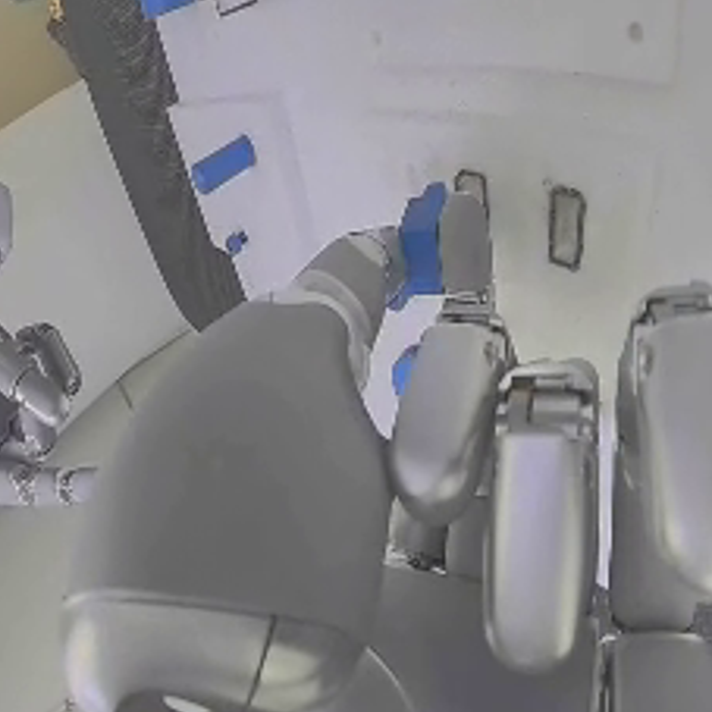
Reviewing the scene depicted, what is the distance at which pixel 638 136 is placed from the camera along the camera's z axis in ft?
0.31

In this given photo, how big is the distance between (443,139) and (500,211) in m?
0.03

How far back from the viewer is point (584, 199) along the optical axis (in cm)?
11.5

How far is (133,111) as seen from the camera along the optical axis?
1.296 ft

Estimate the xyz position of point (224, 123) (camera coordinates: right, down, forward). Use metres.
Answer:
(-0.081, -0.112, 0.238)

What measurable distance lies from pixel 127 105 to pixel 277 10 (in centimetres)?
33.0

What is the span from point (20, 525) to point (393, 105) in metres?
1.57

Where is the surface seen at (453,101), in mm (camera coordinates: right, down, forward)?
(33, -69, 132)

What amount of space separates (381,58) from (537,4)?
0.212 feet

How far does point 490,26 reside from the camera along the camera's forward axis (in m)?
0.11

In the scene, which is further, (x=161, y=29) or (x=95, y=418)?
(x=95, y=418)

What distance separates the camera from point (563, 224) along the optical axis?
0.407 ft

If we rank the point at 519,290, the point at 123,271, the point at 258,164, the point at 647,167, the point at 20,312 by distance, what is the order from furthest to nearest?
the point at 123,271
the point at 20,312
the point at 258,164
the point at 519,290
the point at 647,167

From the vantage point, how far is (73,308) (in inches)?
47.92

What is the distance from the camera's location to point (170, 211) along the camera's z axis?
45.4cm

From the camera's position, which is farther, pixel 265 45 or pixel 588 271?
pixel 265 45

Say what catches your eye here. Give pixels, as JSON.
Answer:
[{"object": "peg", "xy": [425, 239]}]

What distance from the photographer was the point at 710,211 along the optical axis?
0.297ft
